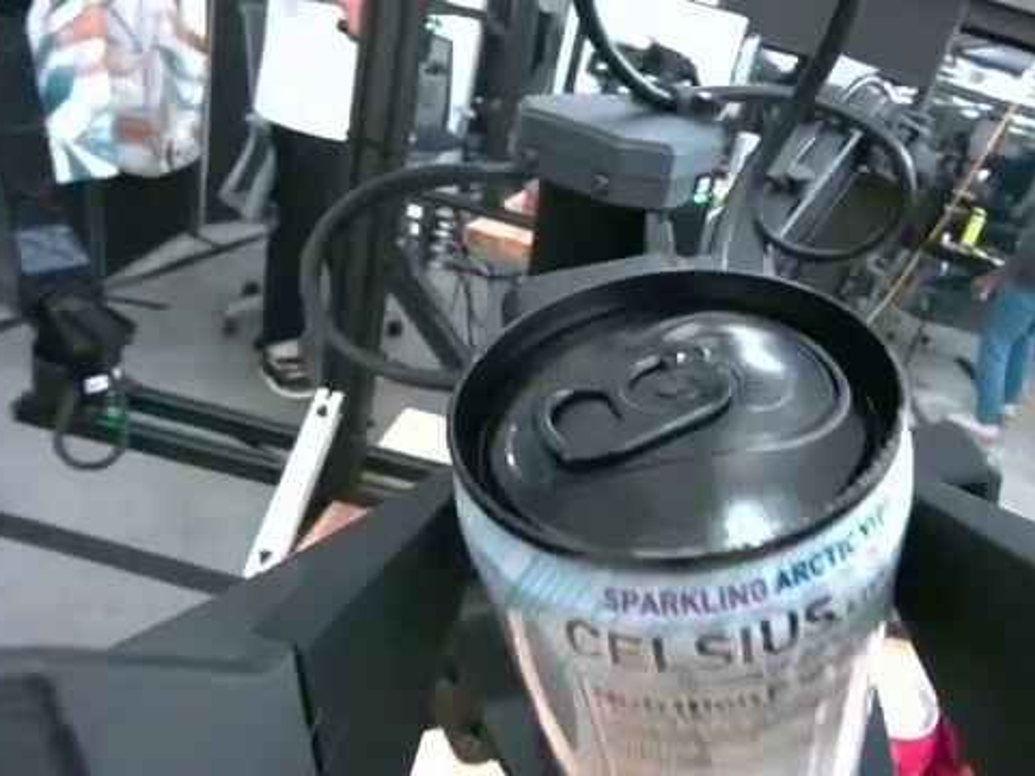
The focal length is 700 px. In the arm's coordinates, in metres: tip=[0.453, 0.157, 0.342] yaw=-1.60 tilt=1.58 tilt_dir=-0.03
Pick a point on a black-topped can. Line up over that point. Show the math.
Black-topped can: at (680, 442)
Spot straight below the gripper: (690, 501)
Offset right in the picture ≈ -0.007 m
Offset up in the picture ≈ -0.021 m, ignoring height (the point only appears above the landing spot because of the viewpoint)
Picture right, in the arm's axes = (cos(yaw), sin(yaw)) = (cos(-1.60), sin(-1.60)) = (-0.029, -1.000)
Picture up, in the arm's axes = (-sin(yaw), cos(yaw)) = (1.000, -0.029)
Move = offset right × picture right + offset up × picture up = -0.007 × (-0.029, -1.000) + (-0.021) × (1.000, -0.029) = (-0.021, 0.008) m
Goal = tip + move = (0.453, 0.157) + (-0.021, 0.008) = (0.432, 0.165) m
Distance to move = √((-0.021)² + 0.008²) = 0.022 m
Lined up already (within 0.02 m)? 0.022 ≥ 0.02, so no
